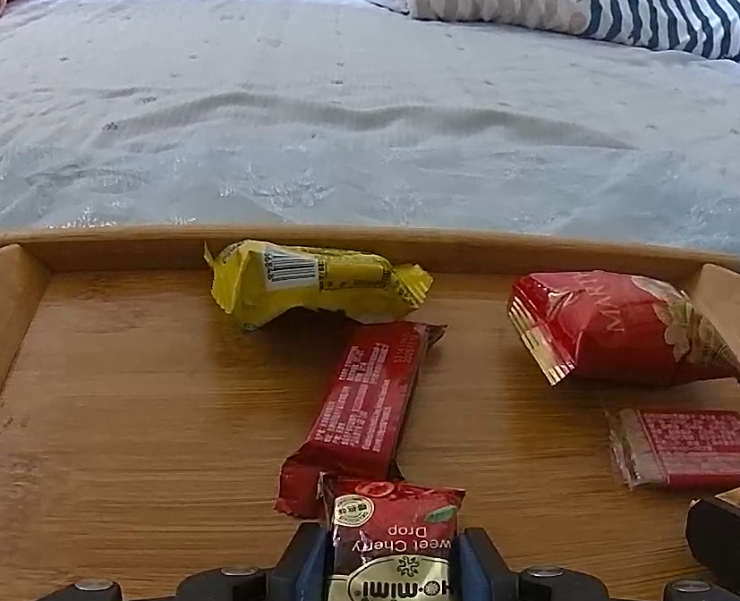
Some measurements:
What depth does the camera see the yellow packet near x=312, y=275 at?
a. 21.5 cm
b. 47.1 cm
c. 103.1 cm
a

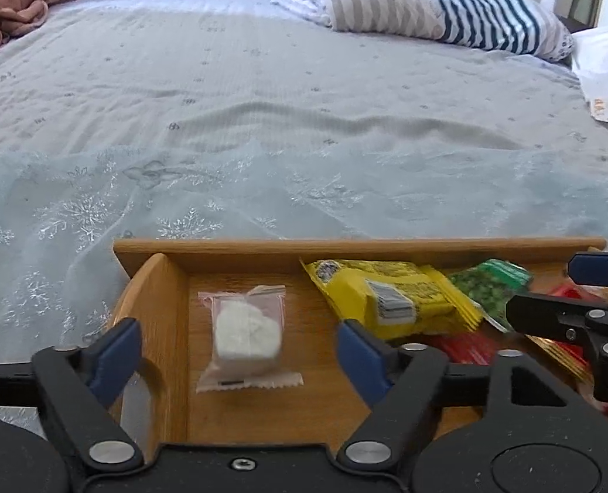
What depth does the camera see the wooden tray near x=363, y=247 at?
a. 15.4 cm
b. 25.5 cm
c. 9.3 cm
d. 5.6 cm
b

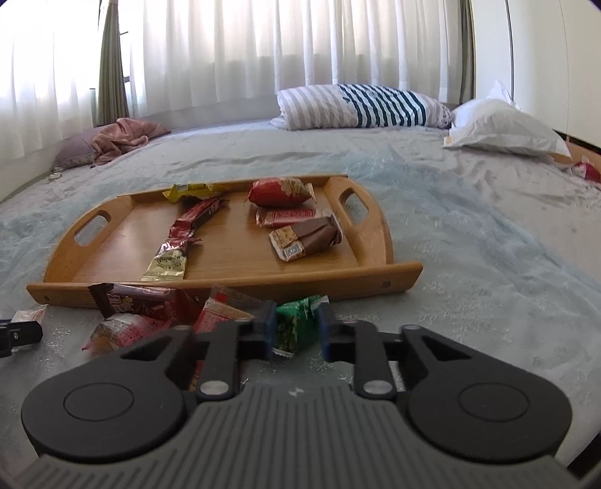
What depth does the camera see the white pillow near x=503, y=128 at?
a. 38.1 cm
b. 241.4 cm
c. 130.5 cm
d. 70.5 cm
d

